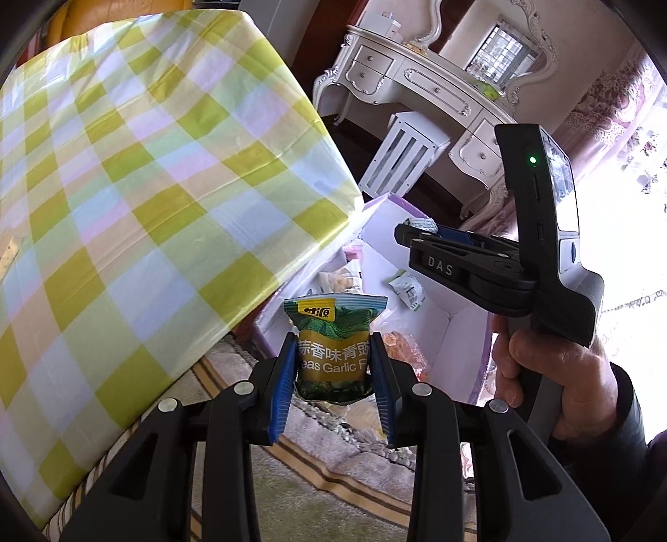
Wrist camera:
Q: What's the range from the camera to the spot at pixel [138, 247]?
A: Somewhere near 0.164 metres.
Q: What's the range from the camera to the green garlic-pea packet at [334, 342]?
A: Somewhere near 0.112 metres.
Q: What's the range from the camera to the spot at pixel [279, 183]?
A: Somewhere near 0.256 metres.
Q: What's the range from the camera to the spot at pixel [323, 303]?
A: Somewhere near 0.124 metres.
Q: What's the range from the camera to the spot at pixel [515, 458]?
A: Somewhere near 0.046 metres.
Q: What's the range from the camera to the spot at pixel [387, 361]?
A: Somewhere near 0.096 metres.
